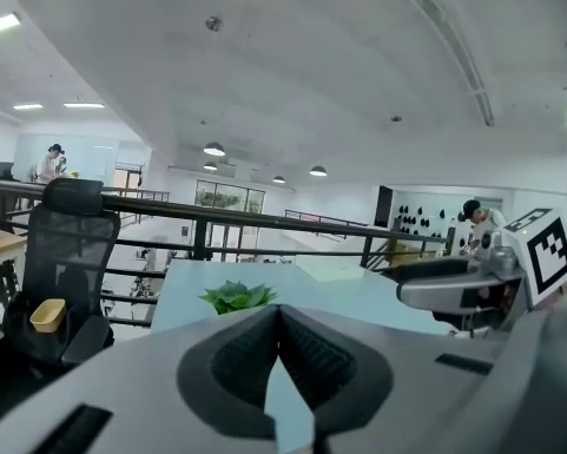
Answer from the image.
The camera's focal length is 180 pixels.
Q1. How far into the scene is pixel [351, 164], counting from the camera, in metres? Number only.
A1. 5.135

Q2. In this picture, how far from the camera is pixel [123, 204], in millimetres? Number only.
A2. 674

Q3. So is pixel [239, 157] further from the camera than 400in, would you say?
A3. No.

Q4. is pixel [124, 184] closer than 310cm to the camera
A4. No.

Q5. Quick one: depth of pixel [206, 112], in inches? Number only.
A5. 160.1

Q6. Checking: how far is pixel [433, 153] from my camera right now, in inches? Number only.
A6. 120.9

